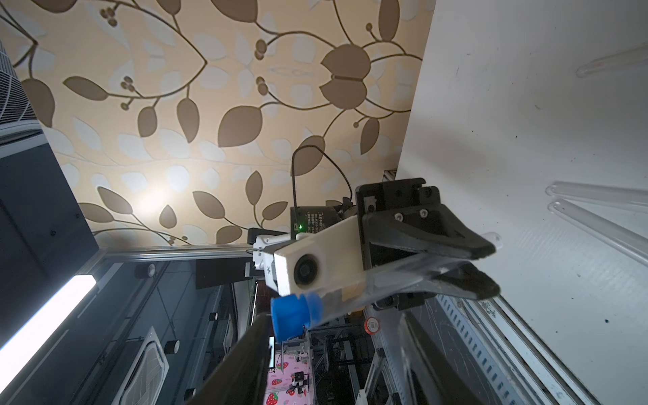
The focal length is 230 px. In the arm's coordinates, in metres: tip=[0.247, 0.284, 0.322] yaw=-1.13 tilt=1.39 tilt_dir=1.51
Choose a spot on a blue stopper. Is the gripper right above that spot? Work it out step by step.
Blue stopper: pixel (292, 315)
Going straight down, the gripper lands at: (330, 327)
Gap right in the image: about -0.003 m
Gap up in the image: about 0.005 m
Image right, in the arm's axes = (cos(yaw), sin(yaw)) = (cos(-1.13), sin(-1.13)) = (0.427, -0.904)
Image up, in the arm's axes = (-sin(yaw), cos(yaw)) = (0.904, 0.427)
Move = gap right * image right + gap up * image up = -0.003 * (0.427, -0.904) + 0.005 * (0.904, 0.427) = (0.003, 0.005) m
Target = tip + move = (0.247, 0.284) + (0.003, 0.005) = (0.250, 0.289) m
Distance to move = sqrt(0.003^2 + 0.005^2) = 0.006 m
Lined up (within 0.02 m)? 0.006 < 0.02, so yes
